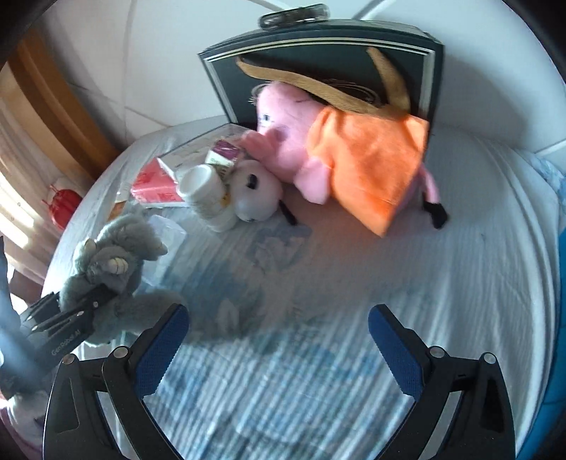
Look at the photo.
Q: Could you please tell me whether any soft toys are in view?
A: Yes, there are.
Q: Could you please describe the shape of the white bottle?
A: It is roughly cylindrical.
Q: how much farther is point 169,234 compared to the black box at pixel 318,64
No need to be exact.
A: 126 millimeters
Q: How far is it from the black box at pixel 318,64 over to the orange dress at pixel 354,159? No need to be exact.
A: 105 millimeters
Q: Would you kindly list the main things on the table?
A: Plush toys, orange cloth, white bottle, black box, small packages
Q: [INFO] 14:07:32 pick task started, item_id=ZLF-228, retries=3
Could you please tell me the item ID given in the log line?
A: ZLF-228
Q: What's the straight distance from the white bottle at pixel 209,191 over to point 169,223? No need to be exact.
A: 123 millimeters
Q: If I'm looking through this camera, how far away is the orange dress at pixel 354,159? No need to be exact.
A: 156 millimeters
